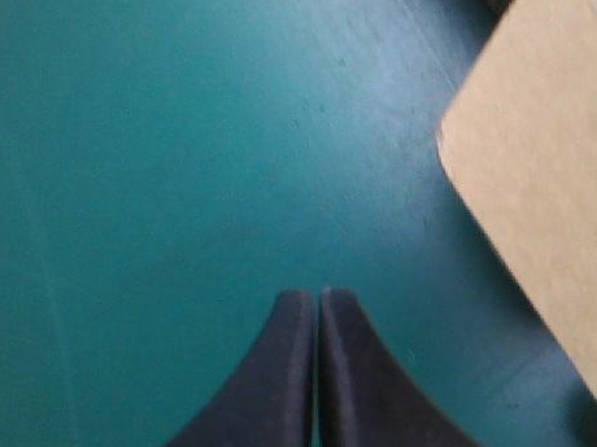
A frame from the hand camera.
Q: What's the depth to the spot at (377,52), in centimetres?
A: 33
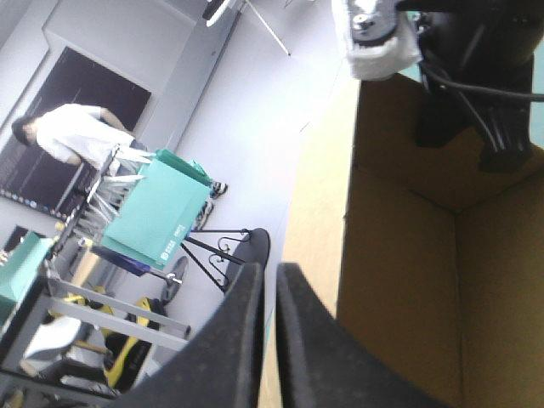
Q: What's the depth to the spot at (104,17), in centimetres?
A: 505
